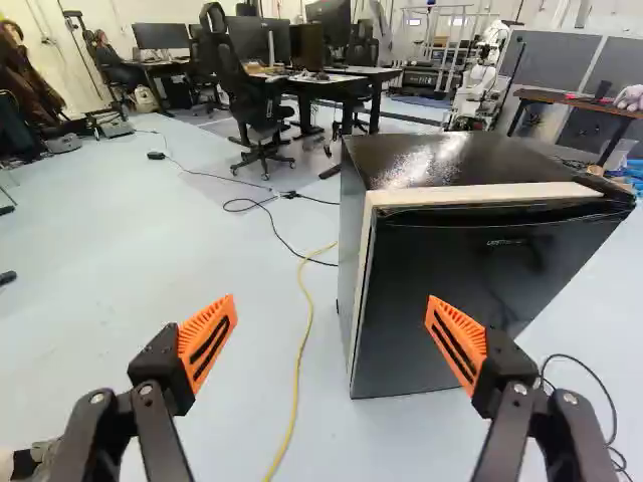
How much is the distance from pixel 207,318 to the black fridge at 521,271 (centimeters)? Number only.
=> 56.5
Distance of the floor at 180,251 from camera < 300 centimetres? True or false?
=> true
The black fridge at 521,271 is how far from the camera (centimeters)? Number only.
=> 47.6
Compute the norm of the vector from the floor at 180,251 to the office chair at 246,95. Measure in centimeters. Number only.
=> 124.2
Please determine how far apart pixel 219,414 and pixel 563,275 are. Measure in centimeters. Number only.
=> 106.9
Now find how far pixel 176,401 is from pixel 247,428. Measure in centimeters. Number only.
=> 87.7
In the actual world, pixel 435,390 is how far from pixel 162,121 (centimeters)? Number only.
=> 543.7
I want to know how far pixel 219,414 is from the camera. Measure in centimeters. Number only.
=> 82.1
